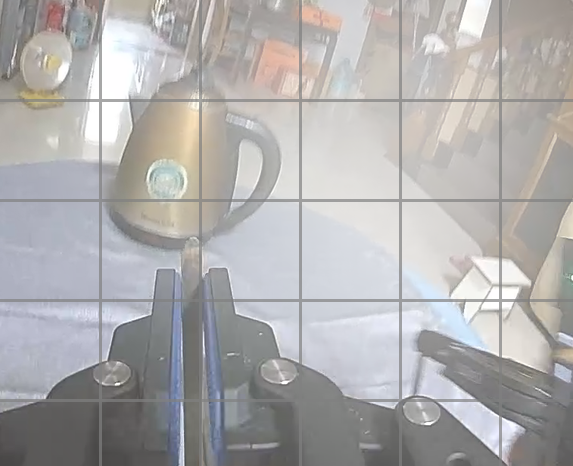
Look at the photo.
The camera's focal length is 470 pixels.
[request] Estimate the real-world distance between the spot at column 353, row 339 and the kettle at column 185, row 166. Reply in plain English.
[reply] About 0.3 m, straight-line.
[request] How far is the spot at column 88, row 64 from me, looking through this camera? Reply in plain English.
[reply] It's 3.2 m away.
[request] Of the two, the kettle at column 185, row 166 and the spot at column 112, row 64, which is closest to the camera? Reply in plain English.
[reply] Should be the kettle at column 185, row 166.
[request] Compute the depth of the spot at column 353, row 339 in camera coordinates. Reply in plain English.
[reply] The depth is 0.6 m.
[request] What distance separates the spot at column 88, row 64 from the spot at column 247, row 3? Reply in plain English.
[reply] Somewhere around 1.6 m.
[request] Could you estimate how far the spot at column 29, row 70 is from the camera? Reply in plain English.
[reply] It's 2.2 m away.
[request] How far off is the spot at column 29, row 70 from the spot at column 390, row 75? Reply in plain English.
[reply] Estimated: 3.7 m.
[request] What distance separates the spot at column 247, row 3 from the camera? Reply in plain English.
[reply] Maybe 3.8 m.
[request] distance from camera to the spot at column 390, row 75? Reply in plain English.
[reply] Around 4.7 m.
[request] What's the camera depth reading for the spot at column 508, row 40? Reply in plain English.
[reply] I'd say 3.1 m.
